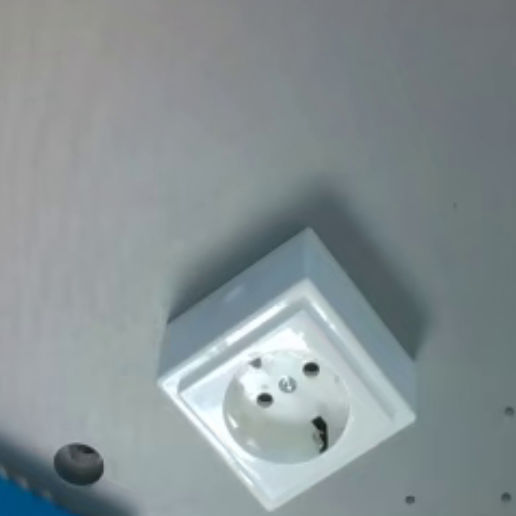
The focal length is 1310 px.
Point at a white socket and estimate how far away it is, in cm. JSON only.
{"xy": [288, 372], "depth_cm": 42.6}
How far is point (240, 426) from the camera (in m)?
0.421
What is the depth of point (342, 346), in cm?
40.7
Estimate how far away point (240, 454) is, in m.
0.421
